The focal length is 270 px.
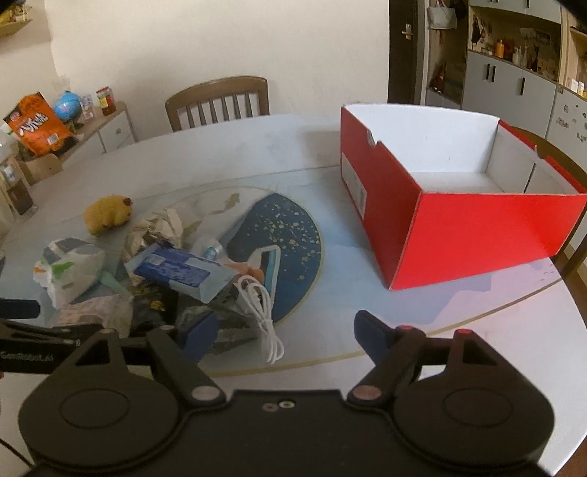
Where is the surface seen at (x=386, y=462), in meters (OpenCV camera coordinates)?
(0.018, 0.038, 0.036)

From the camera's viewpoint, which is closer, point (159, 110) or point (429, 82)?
point (159, 110)

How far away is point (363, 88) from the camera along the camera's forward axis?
1134 mm

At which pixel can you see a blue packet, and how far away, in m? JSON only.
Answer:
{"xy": [180, 272], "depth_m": 0.221}

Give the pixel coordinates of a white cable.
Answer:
(264,312)

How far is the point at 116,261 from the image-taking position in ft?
0.976

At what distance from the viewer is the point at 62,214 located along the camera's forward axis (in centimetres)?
40.6

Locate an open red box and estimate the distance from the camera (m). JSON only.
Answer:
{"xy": [459, 220], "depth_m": 0.177}

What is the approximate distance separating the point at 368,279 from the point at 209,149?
0.401 metres

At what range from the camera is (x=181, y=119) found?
1.052m

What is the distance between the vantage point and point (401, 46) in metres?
2.117

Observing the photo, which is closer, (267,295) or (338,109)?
(267,295)

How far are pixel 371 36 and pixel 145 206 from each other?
124.1 cm

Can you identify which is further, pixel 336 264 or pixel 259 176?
pixel 259 176

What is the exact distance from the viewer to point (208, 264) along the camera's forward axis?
0.772 feet

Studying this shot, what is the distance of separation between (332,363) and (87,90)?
1518 mm

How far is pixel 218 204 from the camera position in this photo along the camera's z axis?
0.359 metres

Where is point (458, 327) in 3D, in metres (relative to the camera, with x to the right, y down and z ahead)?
(0.152, 0.068, 0.202)

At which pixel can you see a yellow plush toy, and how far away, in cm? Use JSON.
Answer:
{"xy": [106, 213], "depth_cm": 31.6}

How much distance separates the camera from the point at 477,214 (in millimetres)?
172

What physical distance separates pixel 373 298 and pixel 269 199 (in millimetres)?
193
